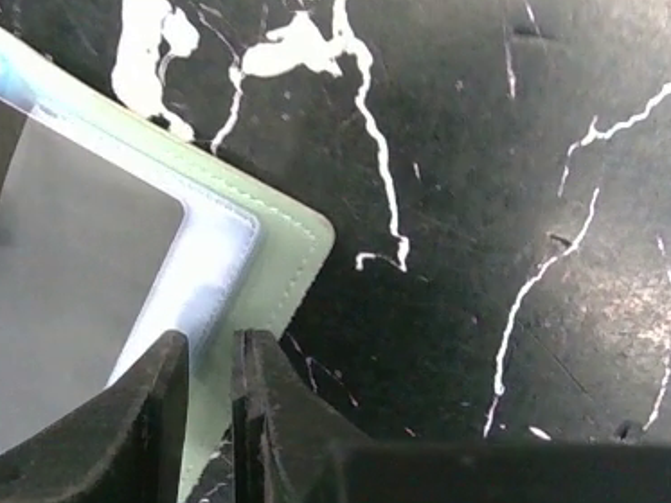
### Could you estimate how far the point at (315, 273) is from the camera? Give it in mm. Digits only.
146

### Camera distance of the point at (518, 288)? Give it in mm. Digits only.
139

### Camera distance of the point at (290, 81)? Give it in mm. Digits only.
137

